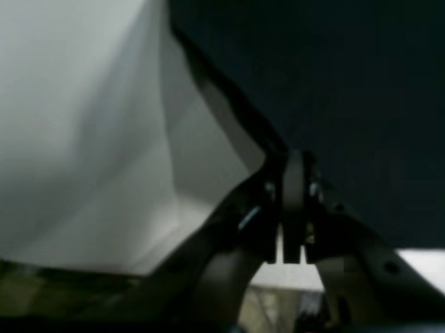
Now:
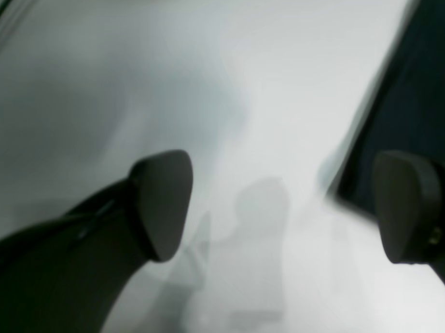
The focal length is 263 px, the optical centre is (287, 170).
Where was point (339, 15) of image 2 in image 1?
out of view
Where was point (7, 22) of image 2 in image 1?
out of view
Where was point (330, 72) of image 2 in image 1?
out of view
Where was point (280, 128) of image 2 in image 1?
out of view
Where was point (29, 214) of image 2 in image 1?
out of view
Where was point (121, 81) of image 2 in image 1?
out of view
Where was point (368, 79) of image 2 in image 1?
out of view
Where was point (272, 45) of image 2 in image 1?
out of view
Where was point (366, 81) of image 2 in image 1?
out of view
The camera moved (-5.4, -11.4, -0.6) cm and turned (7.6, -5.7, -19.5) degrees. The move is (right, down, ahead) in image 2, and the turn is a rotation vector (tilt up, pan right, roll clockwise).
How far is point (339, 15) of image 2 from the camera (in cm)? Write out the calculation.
In image 1: out of view, so can't triangulate
Estimated depth ≈ 21.9 cm
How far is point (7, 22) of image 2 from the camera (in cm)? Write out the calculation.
In image 1: out of view, so can't triangulate
Estimated depth ≈ 17.8 cm
